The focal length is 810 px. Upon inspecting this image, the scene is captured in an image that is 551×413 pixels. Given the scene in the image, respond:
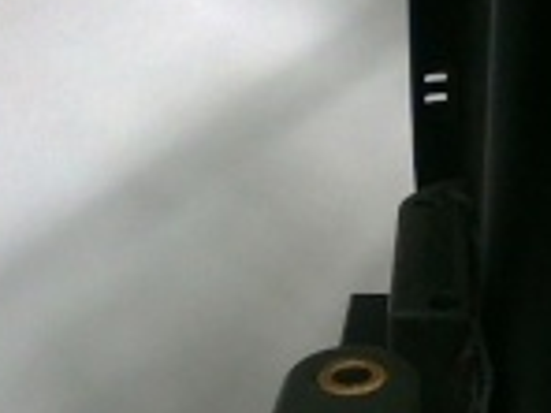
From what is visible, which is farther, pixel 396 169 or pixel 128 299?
pixel 396 169

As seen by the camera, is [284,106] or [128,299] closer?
[128,299]

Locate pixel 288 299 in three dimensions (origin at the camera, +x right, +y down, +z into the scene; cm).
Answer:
(0.4, 2.6, 22.5)

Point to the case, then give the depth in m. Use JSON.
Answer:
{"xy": [541, 113], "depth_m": 0.056}

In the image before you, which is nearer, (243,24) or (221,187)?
(221,187)

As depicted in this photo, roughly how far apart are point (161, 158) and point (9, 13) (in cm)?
8.6

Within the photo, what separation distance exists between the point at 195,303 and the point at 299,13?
0.137 metres

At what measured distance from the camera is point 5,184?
0.247 m

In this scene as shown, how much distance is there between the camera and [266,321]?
8.65 inches

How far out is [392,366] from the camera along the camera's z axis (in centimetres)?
7.1

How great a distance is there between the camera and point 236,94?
0.915 ft

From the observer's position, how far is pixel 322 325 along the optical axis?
0.721 feet

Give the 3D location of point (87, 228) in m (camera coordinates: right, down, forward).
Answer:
(-0.050, 0.006, 0.238)

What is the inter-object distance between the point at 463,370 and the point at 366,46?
0.241 meters

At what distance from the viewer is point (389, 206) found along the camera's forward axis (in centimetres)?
25.0

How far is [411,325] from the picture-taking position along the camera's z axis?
7.5 centimetres

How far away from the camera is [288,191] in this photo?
0.825ft
